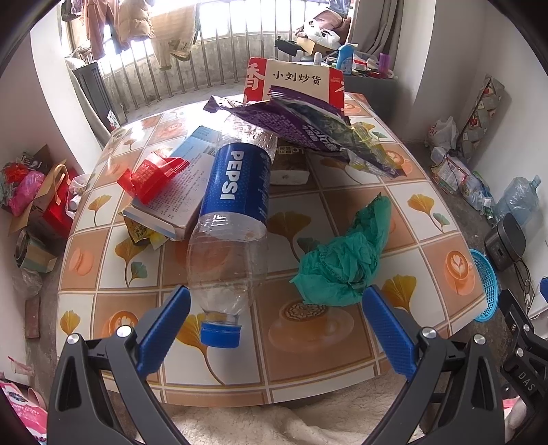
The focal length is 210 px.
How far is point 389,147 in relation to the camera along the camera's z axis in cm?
31.1

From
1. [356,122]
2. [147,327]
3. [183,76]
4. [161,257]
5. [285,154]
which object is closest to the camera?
[147,327]

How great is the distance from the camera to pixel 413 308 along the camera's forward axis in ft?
0.549

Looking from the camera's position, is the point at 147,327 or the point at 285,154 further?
the point at 285,154

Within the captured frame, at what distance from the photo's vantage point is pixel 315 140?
0.475ft

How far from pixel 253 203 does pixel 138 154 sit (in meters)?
0.315

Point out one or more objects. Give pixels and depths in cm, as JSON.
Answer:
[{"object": "crumpled green bag", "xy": [346, 260], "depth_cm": 14.9}, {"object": "purple snack wrapper", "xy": [308, 134], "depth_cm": 13.8}, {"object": "blue-white carton", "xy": [178, 192], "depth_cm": 20.2}, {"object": "tiled table", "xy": [308, 363], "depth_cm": 14.9}, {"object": "empty Pepsi bottle", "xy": [233, 219], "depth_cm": 15.6}]

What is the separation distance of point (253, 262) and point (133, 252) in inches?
6.22

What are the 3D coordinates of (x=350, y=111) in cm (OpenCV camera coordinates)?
(16.8, -26.5, 38.8)

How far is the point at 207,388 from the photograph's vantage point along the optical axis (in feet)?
0.441

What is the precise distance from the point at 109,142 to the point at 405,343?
25.04 inches

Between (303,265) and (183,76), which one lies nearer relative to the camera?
(303,265)

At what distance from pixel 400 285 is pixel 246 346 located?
0.523 ft

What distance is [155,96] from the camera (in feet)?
5.598

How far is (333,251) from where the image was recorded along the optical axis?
0.506 ft

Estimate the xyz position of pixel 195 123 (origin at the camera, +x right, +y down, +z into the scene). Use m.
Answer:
(-0.162, -0.223, 0.372)

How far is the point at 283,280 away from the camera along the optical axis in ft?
0.628

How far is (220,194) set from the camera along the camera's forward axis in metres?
0.163
